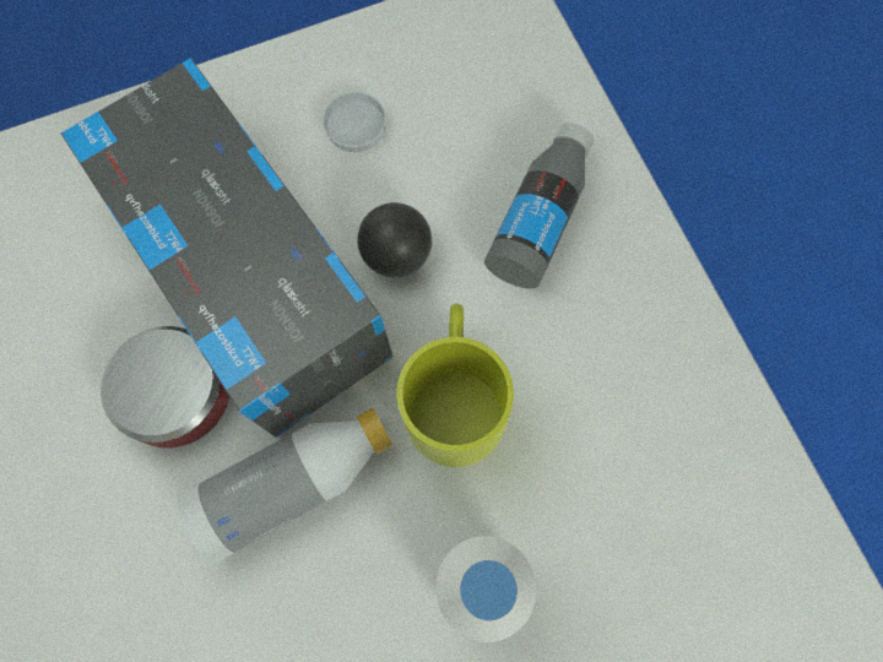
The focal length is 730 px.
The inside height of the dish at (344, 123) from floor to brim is 9 mm.
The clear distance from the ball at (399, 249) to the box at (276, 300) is 22 mm.
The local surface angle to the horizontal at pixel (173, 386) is 0 degrees.
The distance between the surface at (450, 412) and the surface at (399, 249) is 125 mm.
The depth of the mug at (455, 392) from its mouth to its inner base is 77 mm.
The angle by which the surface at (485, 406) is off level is 0 degrees.
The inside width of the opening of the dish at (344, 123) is 50 mm.
